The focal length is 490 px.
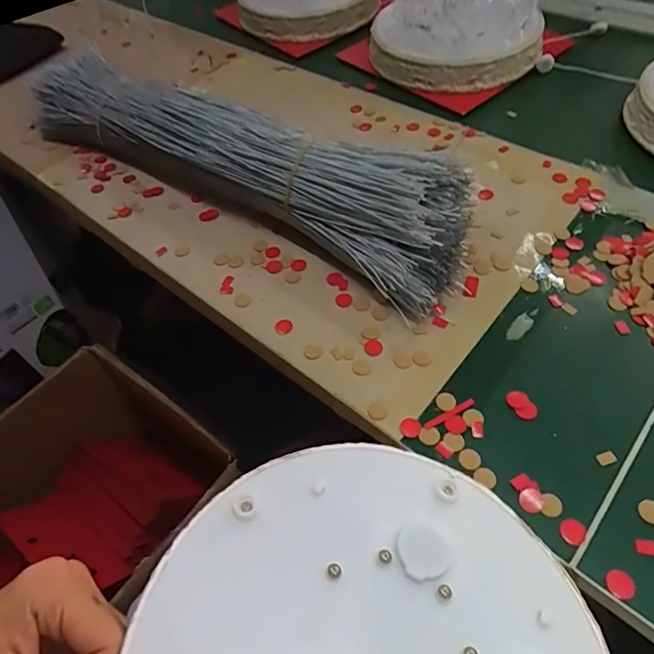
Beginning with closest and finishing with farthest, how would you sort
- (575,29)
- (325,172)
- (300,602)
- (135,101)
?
(300,602) < (325,172) < (135,101) < (575,29)

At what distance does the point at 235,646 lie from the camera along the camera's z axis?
212mm

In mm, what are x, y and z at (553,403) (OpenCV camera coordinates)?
(154, 52, 331)

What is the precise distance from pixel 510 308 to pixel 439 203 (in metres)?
0.102

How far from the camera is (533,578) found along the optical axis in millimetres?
243

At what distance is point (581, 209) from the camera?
437mm

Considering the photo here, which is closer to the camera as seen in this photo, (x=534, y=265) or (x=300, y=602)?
(x=300, y=602)

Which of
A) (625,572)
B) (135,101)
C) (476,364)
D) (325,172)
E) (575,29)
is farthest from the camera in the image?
(575,29)

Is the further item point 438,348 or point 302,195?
point 302,195

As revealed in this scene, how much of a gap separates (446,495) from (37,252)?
30.19 inches

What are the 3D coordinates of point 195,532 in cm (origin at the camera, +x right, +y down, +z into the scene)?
(-6.5, 10.2, 24.0)

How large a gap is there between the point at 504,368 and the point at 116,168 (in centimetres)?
46.4

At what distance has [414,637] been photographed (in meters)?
0.223

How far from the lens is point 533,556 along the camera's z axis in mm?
250

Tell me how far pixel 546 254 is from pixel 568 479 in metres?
0.192

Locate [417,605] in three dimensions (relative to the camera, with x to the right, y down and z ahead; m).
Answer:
(0.043, 0.133, 0.231)

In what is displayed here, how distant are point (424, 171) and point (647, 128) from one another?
10.94 inches

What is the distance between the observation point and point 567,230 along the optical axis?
0.423 meters

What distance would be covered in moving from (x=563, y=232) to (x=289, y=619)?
37.0 centimetres

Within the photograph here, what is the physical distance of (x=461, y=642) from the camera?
22.3 cm

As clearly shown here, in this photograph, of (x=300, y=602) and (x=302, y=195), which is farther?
(x=302, y=195)

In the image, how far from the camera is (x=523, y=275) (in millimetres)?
399

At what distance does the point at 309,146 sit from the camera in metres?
0.400
